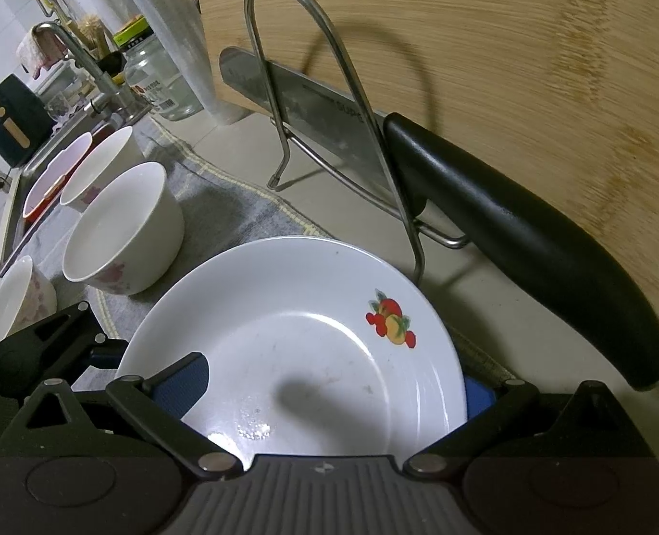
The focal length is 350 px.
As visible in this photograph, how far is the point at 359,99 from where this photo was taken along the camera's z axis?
0.368 feet

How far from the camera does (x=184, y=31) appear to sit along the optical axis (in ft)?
0.838

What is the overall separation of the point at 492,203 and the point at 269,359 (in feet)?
0.412

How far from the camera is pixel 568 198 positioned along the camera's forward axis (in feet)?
0.310

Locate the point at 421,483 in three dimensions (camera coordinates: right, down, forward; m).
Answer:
(0.015, 0.036, 0.050)

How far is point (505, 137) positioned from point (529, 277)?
0.152ft

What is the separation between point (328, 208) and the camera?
0.228m

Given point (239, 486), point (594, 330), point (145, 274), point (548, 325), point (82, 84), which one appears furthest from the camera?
point (82, 84)

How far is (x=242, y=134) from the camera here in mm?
320

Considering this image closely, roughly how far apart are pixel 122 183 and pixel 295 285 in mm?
195

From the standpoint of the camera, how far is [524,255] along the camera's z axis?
0.315ft

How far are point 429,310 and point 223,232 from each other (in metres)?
0.170

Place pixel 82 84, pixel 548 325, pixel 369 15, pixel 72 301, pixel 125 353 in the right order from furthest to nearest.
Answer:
pixel 82 84, pixel 72 301, pixel 125 353, pixel 548 325, pixel 369 15

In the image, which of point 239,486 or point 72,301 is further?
point 72,301

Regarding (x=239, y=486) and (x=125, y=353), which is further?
(x=125, y=353)

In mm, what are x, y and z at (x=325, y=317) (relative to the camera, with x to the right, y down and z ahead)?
(-2, 23, 162)

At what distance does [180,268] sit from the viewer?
9.54 inches

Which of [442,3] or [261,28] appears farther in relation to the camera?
[261,28]

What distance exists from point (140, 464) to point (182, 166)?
0.320m

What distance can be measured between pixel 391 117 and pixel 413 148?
15mm

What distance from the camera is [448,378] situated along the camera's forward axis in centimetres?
10.9

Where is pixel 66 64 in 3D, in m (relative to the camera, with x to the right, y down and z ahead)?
(-1.071, -0.843, 0.990)

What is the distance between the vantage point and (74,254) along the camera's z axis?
0.752ft
